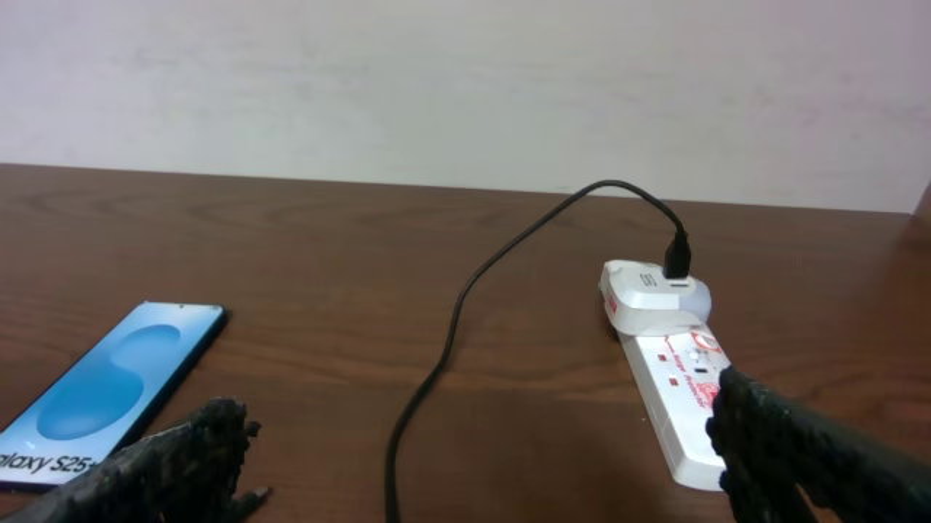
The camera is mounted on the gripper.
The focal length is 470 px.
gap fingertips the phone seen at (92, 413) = 28.2 centimetres
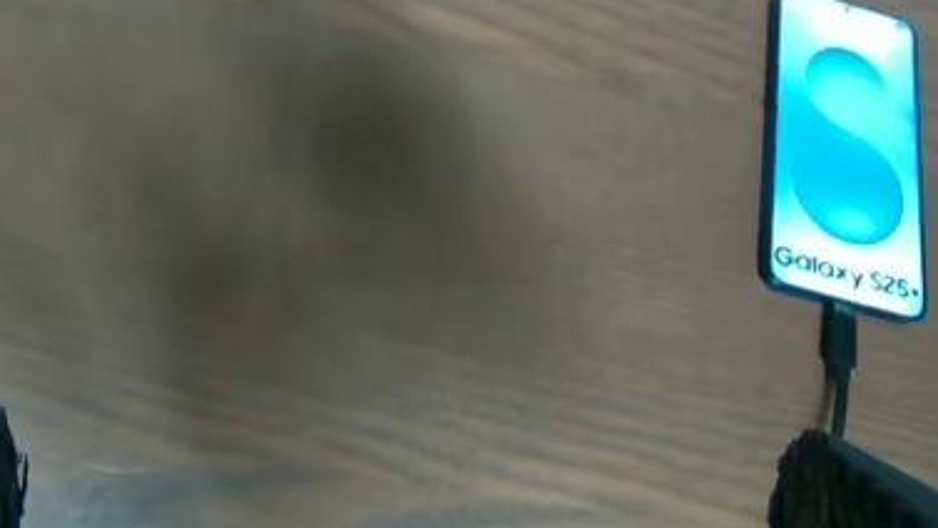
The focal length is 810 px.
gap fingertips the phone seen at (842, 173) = 33.6 centimetres
